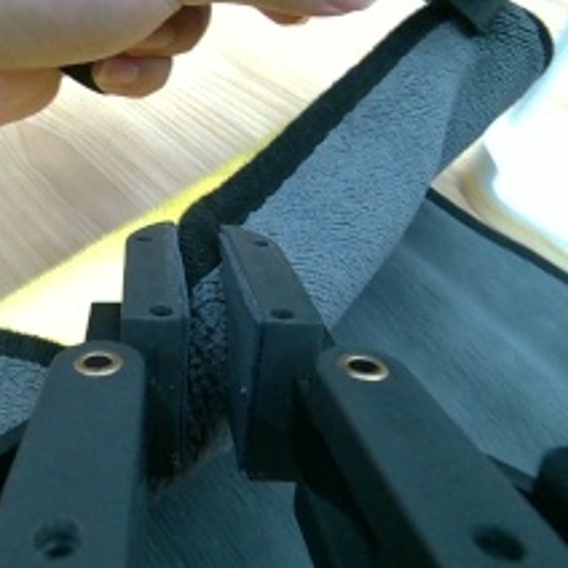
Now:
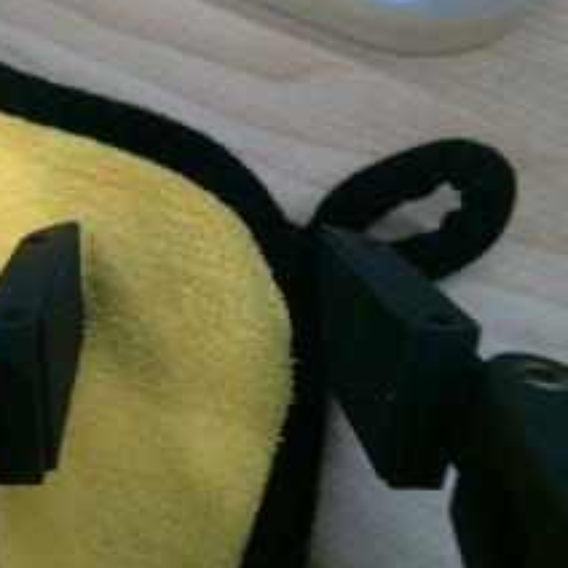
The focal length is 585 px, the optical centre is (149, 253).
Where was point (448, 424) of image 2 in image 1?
on the gripper
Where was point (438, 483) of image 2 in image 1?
on the gripper
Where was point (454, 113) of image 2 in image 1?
out of view
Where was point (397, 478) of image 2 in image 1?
on the gripper
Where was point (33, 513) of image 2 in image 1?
out of view
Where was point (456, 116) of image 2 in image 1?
out of view
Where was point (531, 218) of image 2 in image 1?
out of view
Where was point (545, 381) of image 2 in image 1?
on the gripper
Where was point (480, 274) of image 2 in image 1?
out of view
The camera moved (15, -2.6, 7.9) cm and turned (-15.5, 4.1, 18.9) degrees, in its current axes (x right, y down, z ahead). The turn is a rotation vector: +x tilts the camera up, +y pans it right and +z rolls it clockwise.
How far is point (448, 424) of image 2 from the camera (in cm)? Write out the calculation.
Match in image 1: it moves with the camera, so can't triangulate
Depth ~ 7.0 cm
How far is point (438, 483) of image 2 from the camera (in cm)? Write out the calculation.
Match in image 1: it moves with the camera, so can't triangulate
Depth ~ 7.3 cm
